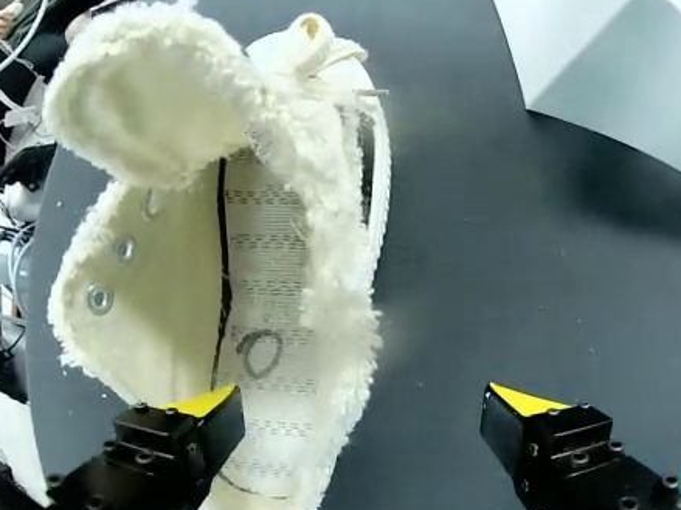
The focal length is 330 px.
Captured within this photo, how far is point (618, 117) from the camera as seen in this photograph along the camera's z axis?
164 millimetres

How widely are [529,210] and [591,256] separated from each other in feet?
0.199

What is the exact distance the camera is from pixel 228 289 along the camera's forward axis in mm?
161

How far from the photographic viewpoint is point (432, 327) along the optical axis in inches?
6.64

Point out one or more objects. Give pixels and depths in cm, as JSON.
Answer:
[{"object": "shoe", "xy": [241, 282], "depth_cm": 16.2}]

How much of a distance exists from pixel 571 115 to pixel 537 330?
0.539 ft

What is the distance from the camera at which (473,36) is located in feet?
0.661

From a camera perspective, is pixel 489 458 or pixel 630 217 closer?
pixel 489 458

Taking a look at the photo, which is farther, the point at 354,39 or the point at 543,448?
the point at 354,39

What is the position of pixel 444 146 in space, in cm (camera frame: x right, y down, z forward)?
(6.2, -6.7, 18.5)

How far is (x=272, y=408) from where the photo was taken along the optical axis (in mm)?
150

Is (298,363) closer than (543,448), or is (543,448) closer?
(543,448)

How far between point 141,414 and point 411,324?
0.447 ft

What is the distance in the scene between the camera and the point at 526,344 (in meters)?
0.167

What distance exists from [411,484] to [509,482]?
0.069 m

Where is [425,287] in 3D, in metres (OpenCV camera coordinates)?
(0.046, 0.017, 0.172)

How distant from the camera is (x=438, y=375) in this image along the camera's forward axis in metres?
0.164

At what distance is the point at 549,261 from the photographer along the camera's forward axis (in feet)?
0.575
